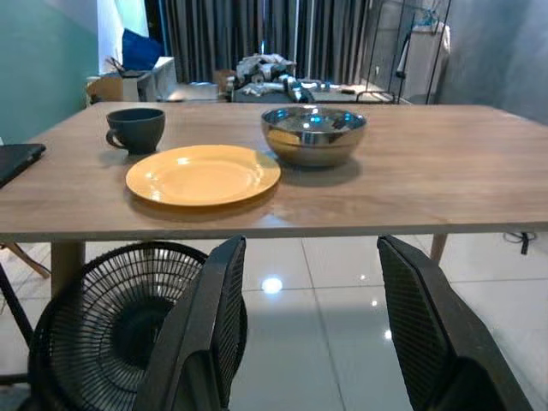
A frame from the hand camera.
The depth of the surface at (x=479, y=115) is 0.89 metres.
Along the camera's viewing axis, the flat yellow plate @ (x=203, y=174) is 0.48 metres out.
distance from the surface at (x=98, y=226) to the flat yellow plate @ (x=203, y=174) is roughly 0.16 metres
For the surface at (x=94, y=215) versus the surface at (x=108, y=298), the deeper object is the surface at (x=108, y=298).
